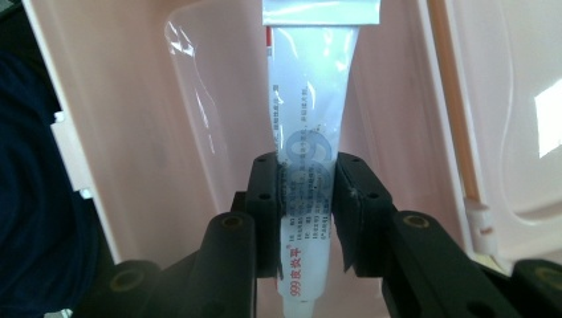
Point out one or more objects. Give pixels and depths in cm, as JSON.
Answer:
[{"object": "white ointment tube", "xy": [312, 164], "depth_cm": 9.5}]

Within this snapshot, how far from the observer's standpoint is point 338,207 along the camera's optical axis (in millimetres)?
94

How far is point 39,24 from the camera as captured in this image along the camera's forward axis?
0.122 meters

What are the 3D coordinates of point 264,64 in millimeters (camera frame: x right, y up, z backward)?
(-13, 79, -240)

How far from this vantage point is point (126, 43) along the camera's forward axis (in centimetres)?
18.3

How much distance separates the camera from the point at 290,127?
0.089 m

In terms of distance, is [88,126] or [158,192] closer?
[88,126]

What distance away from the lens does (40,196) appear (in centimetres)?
29.6

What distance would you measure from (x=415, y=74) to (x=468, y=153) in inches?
4.32

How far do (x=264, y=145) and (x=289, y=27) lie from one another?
0.577ft

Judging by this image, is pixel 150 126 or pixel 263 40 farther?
pixel 263 40

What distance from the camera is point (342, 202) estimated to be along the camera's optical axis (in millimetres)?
90

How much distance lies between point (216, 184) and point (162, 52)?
0.119 m

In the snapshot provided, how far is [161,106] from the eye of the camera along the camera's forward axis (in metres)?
0.210

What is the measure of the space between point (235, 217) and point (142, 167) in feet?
0.395

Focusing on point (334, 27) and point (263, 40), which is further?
point (263, 40)

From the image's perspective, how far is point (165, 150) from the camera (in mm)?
201

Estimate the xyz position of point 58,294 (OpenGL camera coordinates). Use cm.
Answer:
(-25.1, -15.4, -32.4)
